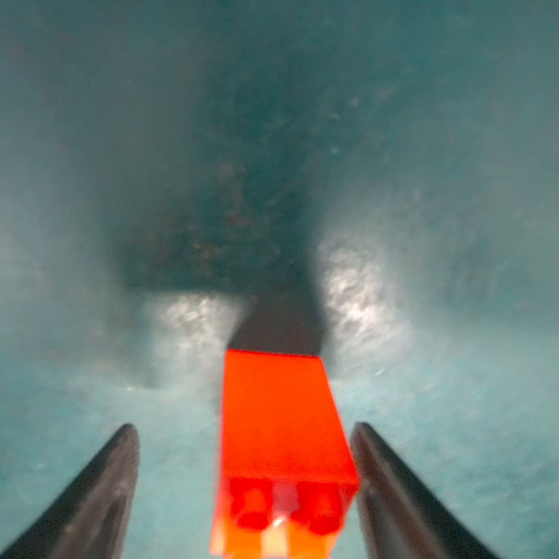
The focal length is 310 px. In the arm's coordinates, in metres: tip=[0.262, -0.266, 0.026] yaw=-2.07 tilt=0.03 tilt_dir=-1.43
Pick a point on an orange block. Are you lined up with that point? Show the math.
Orange block: at (289, 480)
Spot straight below the gripper: (244, 449)
Gap right in the picture ≈ 0.009 m
Gap up in the picture ≈ 0.020 m (measured in the arm's xy plane; from this camera angle, the point appears below the landing spot)
Picture right, in the arm's axes = (cos(yaw), sin(yaw)) = (cos(-2.07), sin(-2.07)) = (-0.479, -0.878)
Picture up, in the arm's axes = (-sin(yaw), cos(yaw)) = (0.878, -0.479)
Move = gap right × picture right + gap up × picture up = 0.009 × (-0.479, -0.878) + 0.020 × (0.878, -0.479) = (0.013, -0.017) m
Target = tip + move = (0.262, -0.266) + (0.013, -0.017) = (0.275, -0.283) m
Length of the move = √(0.013² + (-0.017)²) = 0.021 m
Lined up (within 0.02 m)? 0.021 ≥ 0.02, so no
